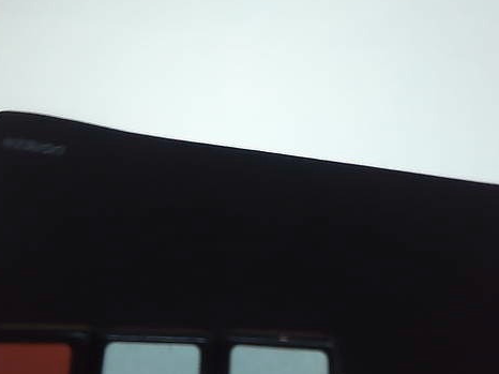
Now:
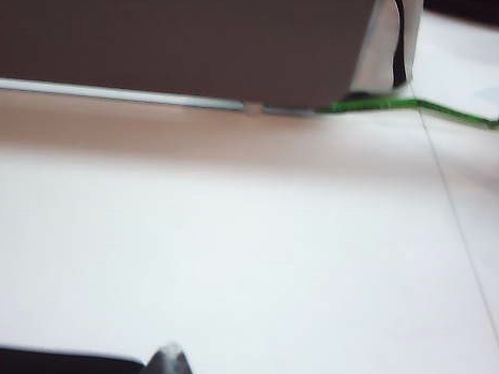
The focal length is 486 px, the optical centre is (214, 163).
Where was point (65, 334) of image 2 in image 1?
out of view
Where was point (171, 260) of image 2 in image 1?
out of view
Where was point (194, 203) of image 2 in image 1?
out of view
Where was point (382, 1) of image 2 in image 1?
out of view
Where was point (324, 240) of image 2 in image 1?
out of view
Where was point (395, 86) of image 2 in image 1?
out of view
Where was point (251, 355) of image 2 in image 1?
out of view
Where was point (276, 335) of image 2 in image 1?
out of view
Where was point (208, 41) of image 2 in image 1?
out of view
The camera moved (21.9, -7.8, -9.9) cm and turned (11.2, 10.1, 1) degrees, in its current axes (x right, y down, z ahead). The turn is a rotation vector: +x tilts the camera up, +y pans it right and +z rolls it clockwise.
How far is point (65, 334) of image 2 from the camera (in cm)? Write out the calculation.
In image 1: out of view, so can't triangulate
Depth by eye ≈ 36.1 cm
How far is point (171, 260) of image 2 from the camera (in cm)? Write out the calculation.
In image 1: out of view, so can't triangulate
Depth by eye ≈ 41.4 cm
